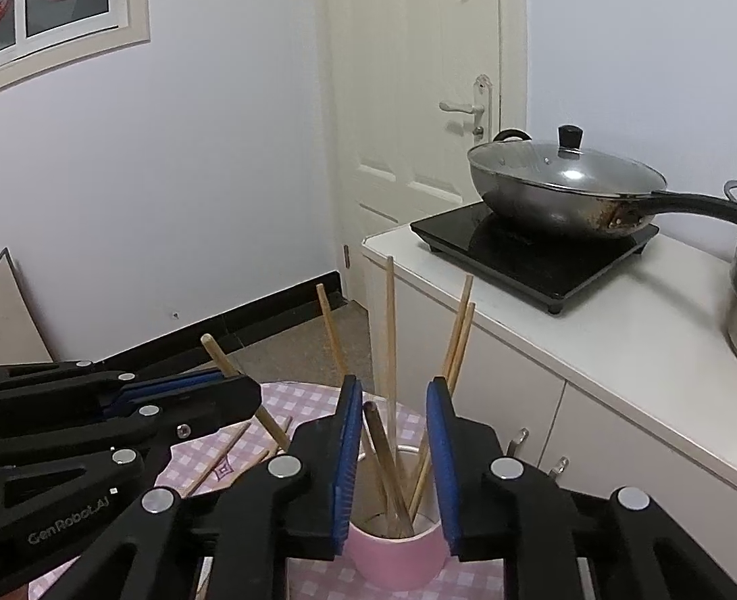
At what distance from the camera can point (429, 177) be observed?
1236mm

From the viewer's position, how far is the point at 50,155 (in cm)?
111.3

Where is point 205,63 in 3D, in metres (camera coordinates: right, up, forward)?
(-0.616, 0.866, 1.286)

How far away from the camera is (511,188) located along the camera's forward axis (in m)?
0.51

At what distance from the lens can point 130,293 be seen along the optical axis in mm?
1503

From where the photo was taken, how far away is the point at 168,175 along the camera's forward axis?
140.6 centimetres

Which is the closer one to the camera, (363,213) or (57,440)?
(57,440)

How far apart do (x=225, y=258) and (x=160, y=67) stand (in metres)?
0.82

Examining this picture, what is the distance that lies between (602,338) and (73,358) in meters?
1.85

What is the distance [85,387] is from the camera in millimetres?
128

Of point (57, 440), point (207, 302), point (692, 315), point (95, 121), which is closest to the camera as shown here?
point (57, 440)

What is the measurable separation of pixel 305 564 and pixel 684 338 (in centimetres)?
49.1

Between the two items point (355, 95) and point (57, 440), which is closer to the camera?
point (57, 440)

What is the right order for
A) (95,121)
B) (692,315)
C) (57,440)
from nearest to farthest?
1. (57,440)
2. (692,315)
3. (95,121)

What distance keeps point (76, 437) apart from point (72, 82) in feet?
5.17

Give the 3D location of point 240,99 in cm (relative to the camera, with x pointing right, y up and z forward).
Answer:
(-50.2, 76.4, 142.2)

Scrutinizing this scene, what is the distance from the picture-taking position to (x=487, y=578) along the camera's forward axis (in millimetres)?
281

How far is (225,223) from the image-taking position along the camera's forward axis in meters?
1.61

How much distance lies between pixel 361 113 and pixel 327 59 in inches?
12.44

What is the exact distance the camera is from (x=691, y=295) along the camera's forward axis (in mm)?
483

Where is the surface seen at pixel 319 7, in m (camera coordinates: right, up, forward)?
(-0.212, 1.151, 1.357)

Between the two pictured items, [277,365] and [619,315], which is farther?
[277,365]

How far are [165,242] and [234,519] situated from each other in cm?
166.0
